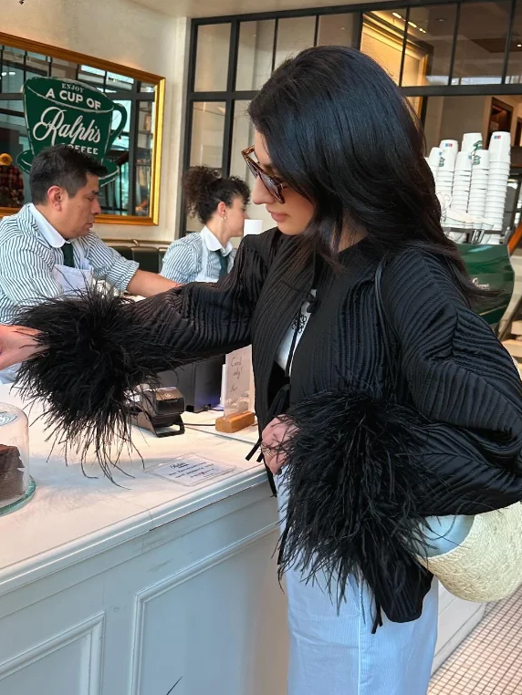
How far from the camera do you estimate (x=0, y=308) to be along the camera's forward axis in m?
2.61

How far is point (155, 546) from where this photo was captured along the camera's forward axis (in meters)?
1.27

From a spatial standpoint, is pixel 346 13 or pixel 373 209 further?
pixel 346 13

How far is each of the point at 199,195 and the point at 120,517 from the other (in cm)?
321

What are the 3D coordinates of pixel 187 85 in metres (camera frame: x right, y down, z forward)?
(-0.88, -3.14, 8.78)

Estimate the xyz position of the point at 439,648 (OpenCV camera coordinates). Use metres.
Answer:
(0.64, 1.09, 2.61)

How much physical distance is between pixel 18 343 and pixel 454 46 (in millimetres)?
7188

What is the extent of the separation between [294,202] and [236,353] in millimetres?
857

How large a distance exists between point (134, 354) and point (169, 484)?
0.27 m

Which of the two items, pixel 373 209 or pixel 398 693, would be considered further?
pixel 398 693

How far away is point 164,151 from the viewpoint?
866cm

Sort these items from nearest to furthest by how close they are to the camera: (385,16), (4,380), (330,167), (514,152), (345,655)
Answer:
(330,167) < (345,655) < (4,380) < (385,16) < (514,152)

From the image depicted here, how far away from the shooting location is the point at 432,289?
97 centimetres

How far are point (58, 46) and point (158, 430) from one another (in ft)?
21.1

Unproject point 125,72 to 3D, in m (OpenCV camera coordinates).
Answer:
(-1.46, -2.96, 7.89)

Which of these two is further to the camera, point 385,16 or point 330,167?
point 385,16

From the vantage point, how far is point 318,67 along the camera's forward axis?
0.97m

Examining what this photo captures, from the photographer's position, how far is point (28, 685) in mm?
1073

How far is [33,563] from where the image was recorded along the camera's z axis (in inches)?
39.6

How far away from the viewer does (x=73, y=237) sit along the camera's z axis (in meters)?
2.77

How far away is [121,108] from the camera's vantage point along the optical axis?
26.1 ft

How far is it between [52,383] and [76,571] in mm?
328

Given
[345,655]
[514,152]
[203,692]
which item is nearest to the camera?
[345,655]
